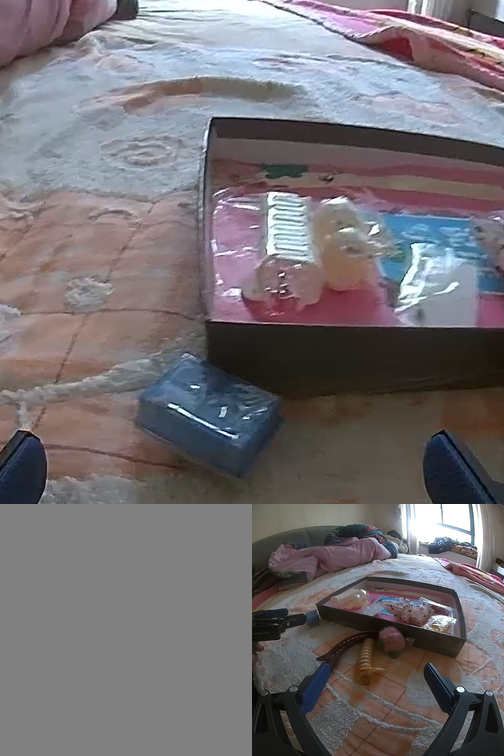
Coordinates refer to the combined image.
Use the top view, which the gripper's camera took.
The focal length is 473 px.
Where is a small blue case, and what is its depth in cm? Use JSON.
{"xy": [208, 417], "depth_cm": 14.8}
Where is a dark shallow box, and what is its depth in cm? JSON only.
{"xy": [447, 358], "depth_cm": 17.5}
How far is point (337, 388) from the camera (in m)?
0.18
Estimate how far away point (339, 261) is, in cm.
22.3
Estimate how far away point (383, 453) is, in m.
0.17
